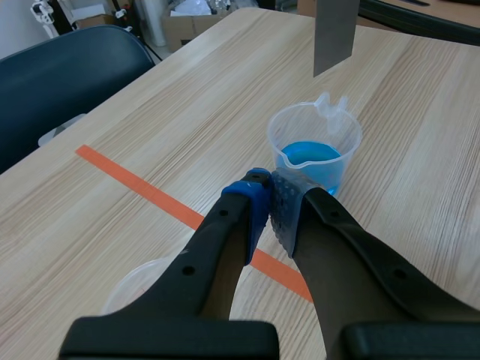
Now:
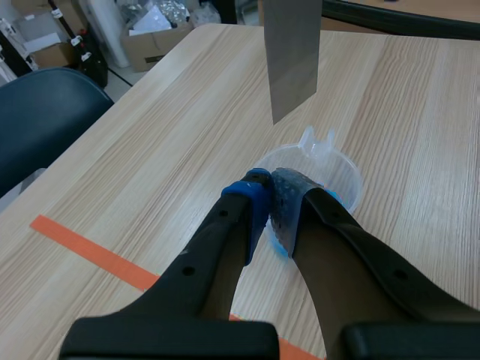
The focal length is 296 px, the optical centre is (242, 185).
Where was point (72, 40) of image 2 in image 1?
[117, 13]
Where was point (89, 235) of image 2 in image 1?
[125, 164]
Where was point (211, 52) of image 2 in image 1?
[249, 32]
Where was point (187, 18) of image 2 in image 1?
[228, 6]
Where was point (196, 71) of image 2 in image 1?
[233, 46]
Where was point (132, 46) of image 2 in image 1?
[171, 26]
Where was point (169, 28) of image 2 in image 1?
[208, 13]
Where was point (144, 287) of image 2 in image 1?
[167, 208]
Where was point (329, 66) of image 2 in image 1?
[354, 55]
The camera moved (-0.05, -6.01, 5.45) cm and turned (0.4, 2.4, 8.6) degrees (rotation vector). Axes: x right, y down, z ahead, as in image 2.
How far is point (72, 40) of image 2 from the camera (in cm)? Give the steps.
In image 1: (117, 13)
Lens distortion: small
With the camera's turn undone = (117, 13) rotated by (-0.4, -2.4, -8.6) degrees = (78, 34)
Shift in x = 78 − 72 = 6 px, too small to triangulate
Depth ≈ 160.0 cm
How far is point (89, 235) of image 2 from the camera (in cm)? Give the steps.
In image 1: (125, 164)
Lens distortion: small
With the camera's turn undone = (125, 164) rotated by (-0.4, -2.4, -8.6) degrees = (109, 185)
Shift in y = 185 − 235 = -50 px
Pixels from centre = 185 − 185 = 0 px
Depth = (focal length × move down − pixels from centre × move ahead) ÷ shift = (296 × (-6.01) − 0 × 5.45) ÷ (-50) = (-1778.96 − 0) ÷ (-50) = -1778.96 ÷ (-50) = 35.6 cm
